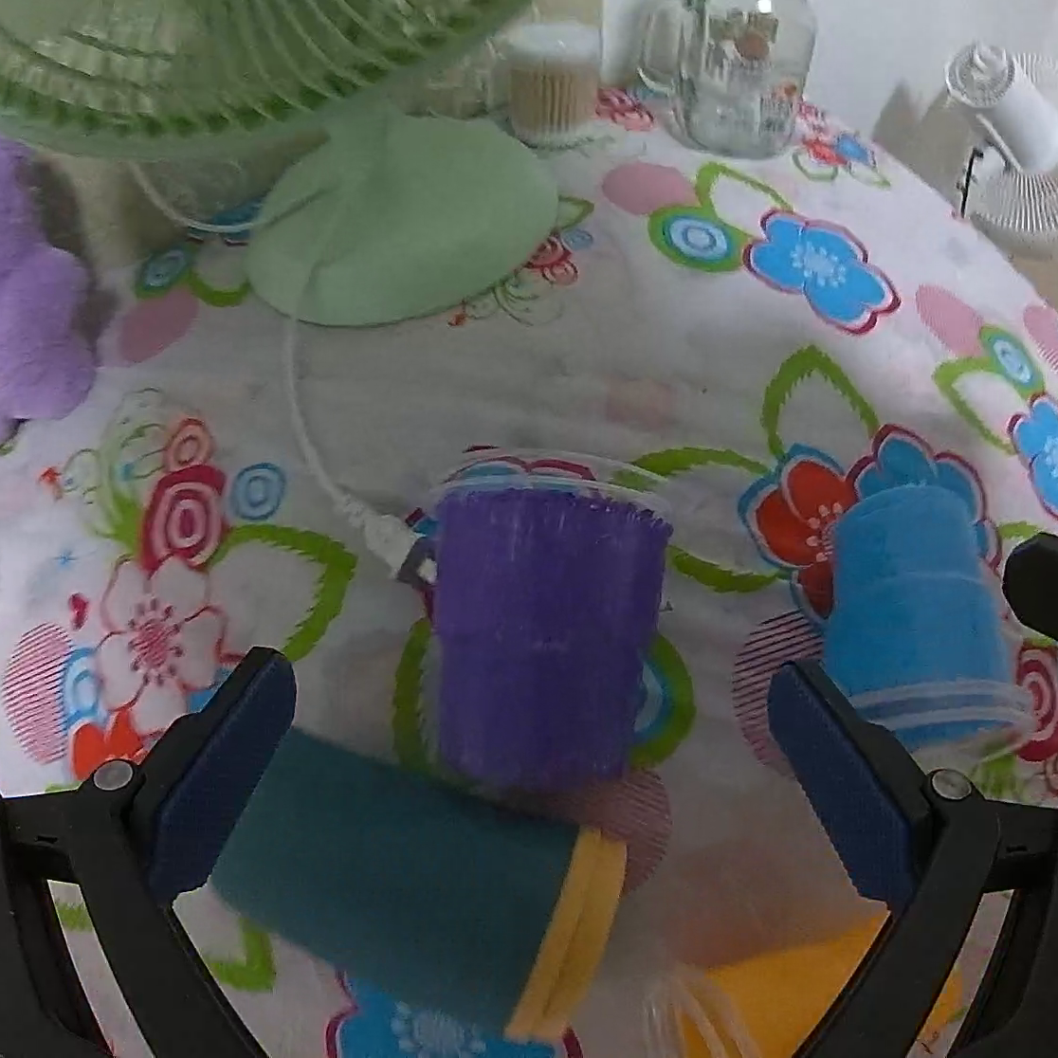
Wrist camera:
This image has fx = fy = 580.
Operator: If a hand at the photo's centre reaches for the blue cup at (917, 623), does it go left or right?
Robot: right
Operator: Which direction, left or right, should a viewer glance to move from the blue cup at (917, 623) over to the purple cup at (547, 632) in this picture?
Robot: left
